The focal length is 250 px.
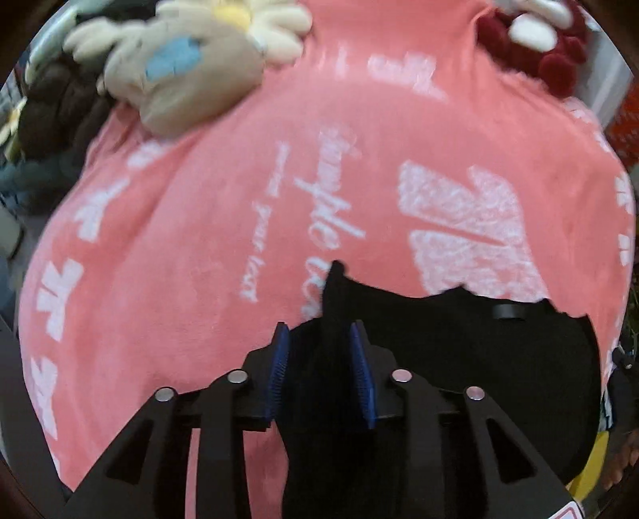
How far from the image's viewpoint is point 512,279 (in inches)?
8.43

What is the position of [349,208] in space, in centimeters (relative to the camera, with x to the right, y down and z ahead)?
(2.7, -5.7, 23.1)

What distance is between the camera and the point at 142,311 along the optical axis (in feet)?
0.617

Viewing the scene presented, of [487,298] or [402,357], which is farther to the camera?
[487,298]

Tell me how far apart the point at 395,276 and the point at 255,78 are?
0.440 m

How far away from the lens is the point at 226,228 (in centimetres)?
22.1

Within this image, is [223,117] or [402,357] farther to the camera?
[223,117]

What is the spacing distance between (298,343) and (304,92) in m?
0.438

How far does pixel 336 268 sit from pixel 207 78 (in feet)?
1.308

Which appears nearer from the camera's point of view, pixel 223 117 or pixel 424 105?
pixel 223 117

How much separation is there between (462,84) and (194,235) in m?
0.829

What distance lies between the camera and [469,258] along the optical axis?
0.713 feet

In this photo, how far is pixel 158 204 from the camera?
0.879 feet

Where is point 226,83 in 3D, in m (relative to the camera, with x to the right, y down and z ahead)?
(-0.165, -0.323, 0.320)

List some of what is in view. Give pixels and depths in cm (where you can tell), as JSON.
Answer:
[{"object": "red plush", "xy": [538, 40]}, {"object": "small black garment", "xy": [459, 359], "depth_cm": 16.2}, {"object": "beige cushion", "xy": [187, 80], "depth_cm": 28.5}, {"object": "daisy-shaped plush", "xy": [260, 28]}, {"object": "pink blanket", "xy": [179, 260], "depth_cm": 21.0}]

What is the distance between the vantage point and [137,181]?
10.96 inches

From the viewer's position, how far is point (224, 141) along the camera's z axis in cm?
30.1

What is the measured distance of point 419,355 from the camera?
164mm
